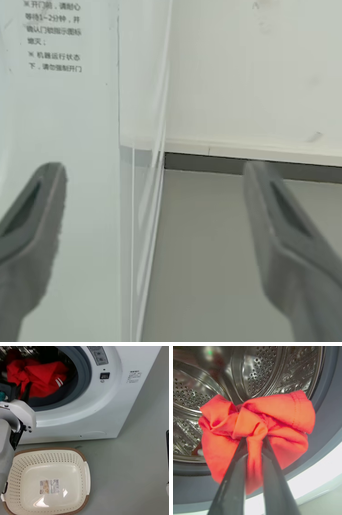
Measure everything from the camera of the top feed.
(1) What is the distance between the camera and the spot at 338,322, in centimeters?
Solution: Somewhere near 7.5 cm.
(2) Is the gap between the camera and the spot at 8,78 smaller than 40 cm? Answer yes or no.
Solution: Yes
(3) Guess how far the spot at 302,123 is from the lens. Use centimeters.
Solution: About 91.9 cm.
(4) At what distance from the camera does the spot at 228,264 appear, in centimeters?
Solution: That's 78.9 cm.
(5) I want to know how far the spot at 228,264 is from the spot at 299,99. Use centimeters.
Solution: Straight line: 35.1 cm.
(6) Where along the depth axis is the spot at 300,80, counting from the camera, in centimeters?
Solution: The depth is 86.8 cm.
